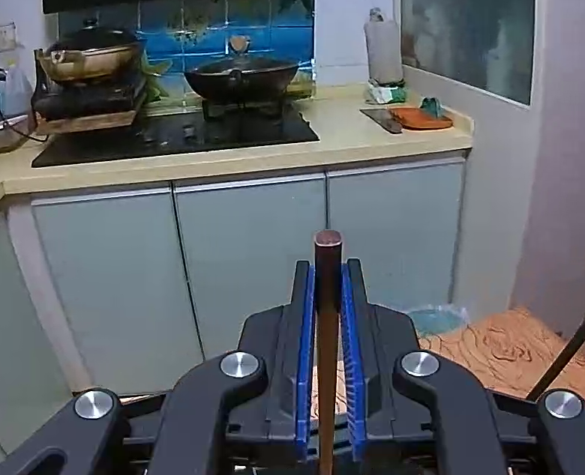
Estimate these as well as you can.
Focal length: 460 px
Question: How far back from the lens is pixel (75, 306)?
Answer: Close to 1158 millimetres.

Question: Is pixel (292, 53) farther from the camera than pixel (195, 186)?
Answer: yes

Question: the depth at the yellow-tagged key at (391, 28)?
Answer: I can't see the yellow-tagged key here.

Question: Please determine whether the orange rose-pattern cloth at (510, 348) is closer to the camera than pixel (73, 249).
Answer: yes

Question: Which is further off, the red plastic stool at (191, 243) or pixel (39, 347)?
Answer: I don't see a red plastic stool.

